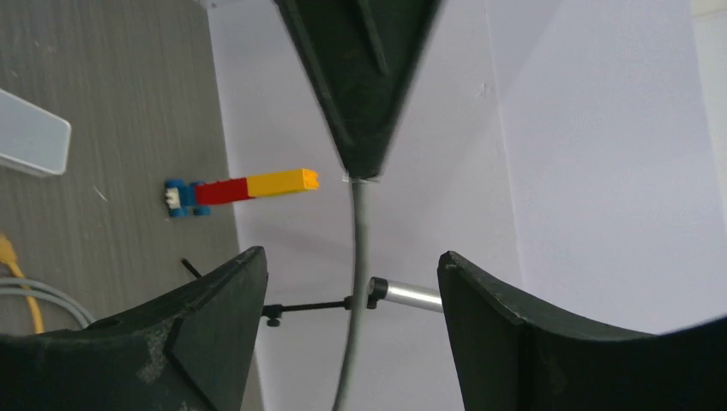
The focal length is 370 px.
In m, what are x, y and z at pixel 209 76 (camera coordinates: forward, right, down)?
(0.793, -0.321, -0.287)

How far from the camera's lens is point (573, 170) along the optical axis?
0.706 m

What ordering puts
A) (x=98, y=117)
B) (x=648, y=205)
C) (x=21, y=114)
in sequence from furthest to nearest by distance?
(x=648, y=205), (x=98, y=117), (x=21, y=114)

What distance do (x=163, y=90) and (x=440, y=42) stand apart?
1.737ft

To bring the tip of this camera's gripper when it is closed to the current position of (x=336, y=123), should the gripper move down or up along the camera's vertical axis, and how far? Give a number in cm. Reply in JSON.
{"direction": "up", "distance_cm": 4.7}

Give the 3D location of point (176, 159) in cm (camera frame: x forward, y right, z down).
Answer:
(64.9, -32.1, -8.9)

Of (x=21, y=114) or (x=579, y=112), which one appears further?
(x=579, y=112)

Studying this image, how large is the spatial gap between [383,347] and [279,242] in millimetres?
320

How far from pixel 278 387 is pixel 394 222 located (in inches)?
18.02

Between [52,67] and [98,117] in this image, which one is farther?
[98,117]

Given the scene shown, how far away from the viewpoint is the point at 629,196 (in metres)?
0.687

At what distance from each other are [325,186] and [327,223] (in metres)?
0.082

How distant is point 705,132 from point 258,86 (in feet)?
2.871

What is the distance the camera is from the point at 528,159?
2.365 feet

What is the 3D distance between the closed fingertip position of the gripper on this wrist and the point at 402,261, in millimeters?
640

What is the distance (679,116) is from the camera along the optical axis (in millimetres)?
667

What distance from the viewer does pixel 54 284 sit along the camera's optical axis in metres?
0.416

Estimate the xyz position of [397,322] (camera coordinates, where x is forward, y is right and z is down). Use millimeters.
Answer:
(779, 81, 236)

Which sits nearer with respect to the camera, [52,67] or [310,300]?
[52,67]

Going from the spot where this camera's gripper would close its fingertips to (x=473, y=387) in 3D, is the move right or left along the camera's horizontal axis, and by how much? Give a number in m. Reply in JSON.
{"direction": "right", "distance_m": 0.035}

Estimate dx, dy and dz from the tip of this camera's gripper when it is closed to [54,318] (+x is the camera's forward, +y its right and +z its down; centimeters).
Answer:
(26.1, -33.8, 10.3)

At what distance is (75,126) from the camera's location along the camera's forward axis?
46.8 centimetres

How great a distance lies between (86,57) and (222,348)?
574 millimetres

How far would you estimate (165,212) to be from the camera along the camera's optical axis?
1.985 ft

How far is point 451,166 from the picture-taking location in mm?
750

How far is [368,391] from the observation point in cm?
79.4

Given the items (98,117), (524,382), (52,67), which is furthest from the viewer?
(98,117)
